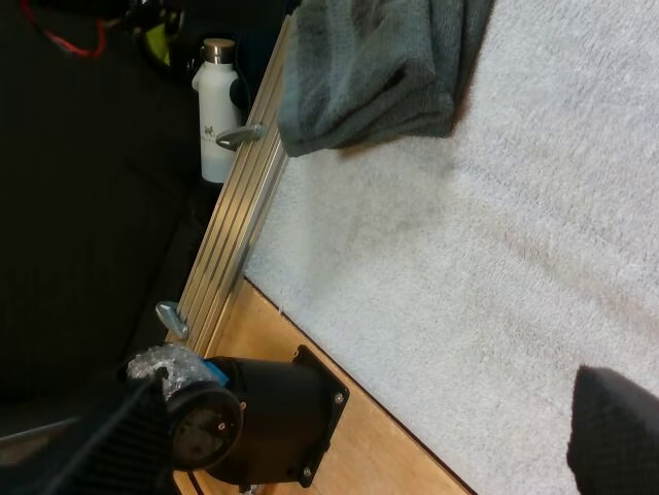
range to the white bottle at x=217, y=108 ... 117.3 centimeters.
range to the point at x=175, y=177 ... 129.3 centimeters.
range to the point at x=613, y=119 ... 36.9 centimeters.
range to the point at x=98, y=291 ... 126.9 centimeters.
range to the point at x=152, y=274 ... 131.5 centimeters.
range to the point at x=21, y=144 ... 111.4 centimeters.
